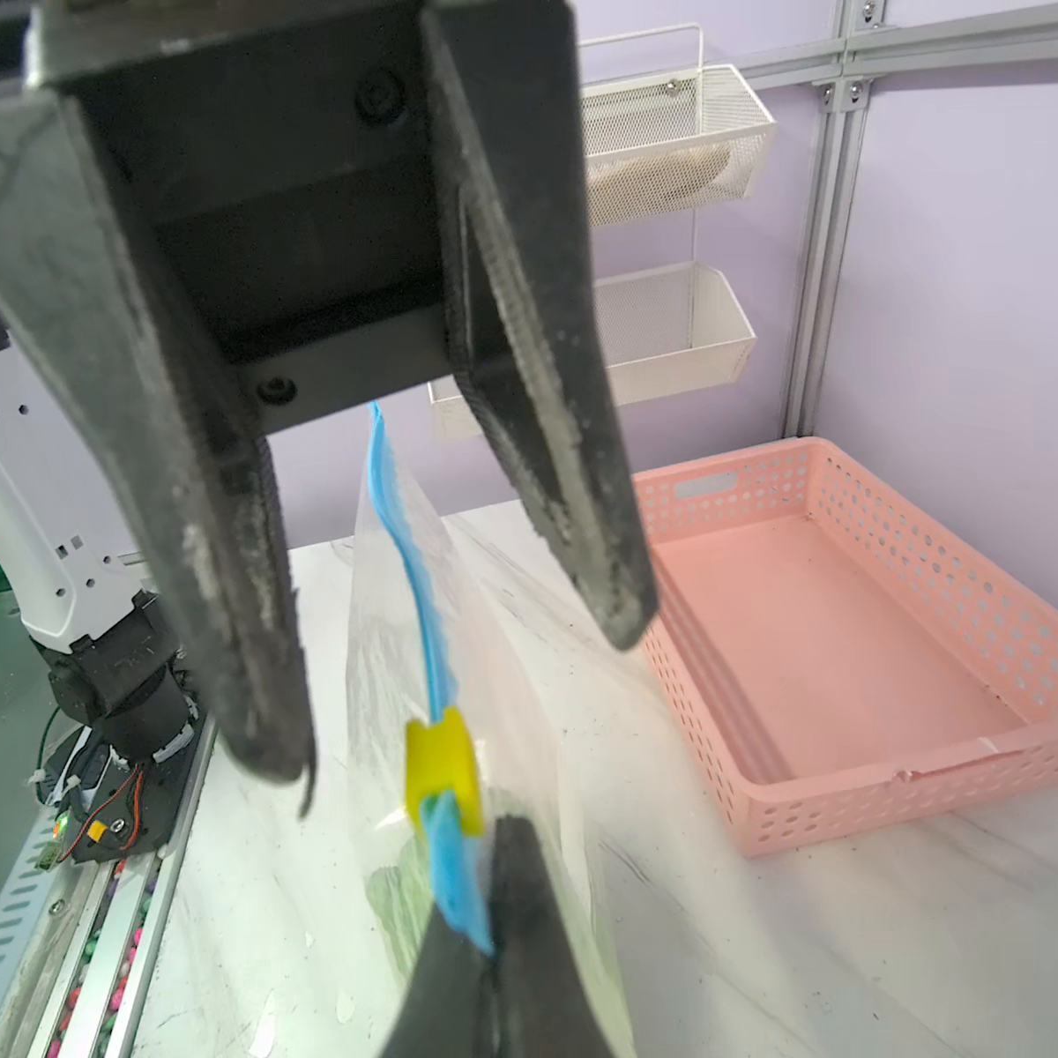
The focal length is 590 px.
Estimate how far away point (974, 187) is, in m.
0.519
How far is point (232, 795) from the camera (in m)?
0.472
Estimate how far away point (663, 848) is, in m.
0.395
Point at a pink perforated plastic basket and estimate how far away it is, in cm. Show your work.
Pixel: (840, 659)
Opposite edges: (853, 459), (937, 814)
Apparent size = √((937 − 853)² + (814 − 459)²) = 365 px
True size ≈ 30.1 cm
Distance from the camera = focal length × true size / apparent size = 590 × 30.1 / 365 = 48.7 cm
